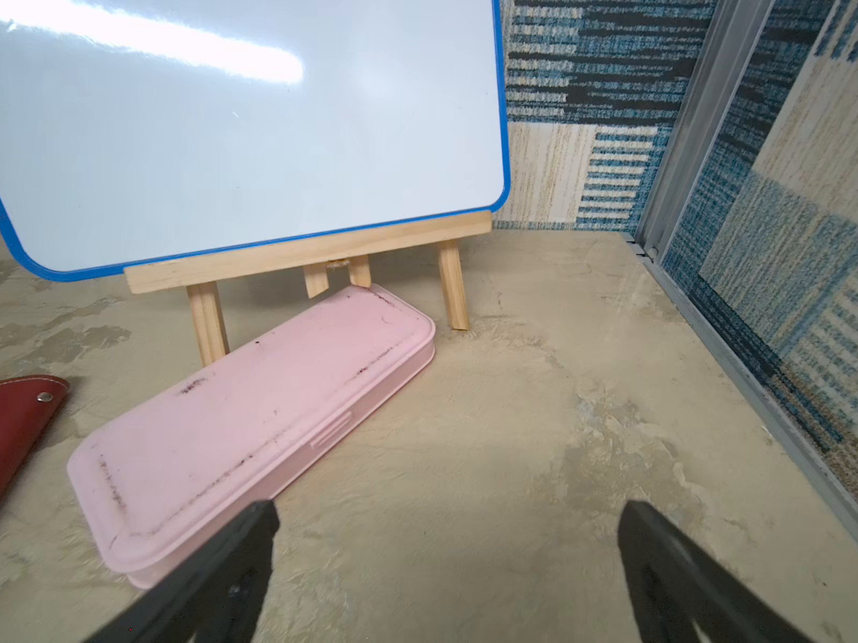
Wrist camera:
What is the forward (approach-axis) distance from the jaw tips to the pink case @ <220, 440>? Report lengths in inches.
3.2 inches
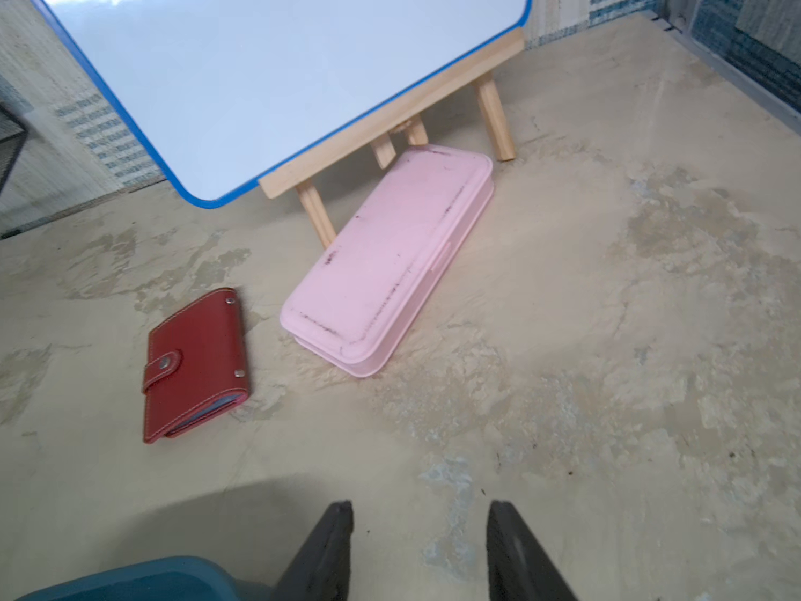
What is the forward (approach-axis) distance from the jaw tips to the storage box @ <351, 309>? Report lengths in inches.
6.6 inches
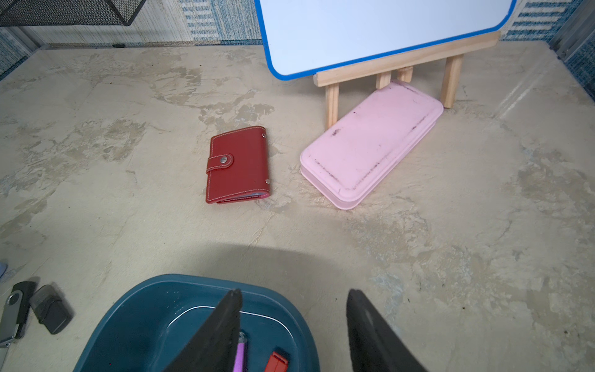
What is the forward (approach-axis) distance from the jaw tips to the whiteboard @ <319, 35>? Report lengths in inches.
8.4 inches
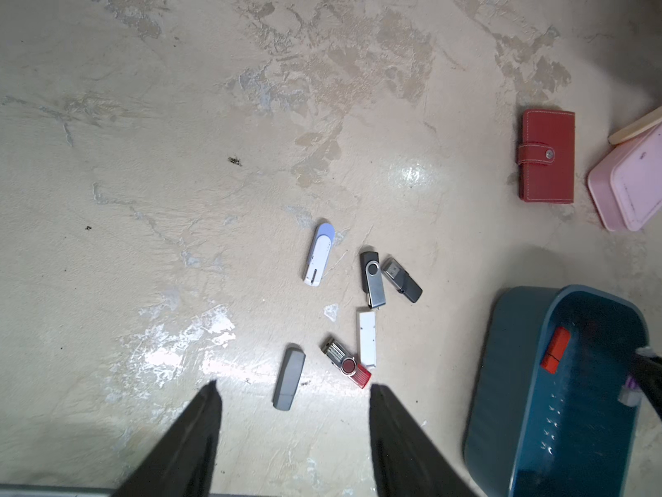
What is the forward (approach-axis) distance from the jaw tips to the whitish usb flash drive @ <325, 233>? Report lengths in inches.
7.4 inches
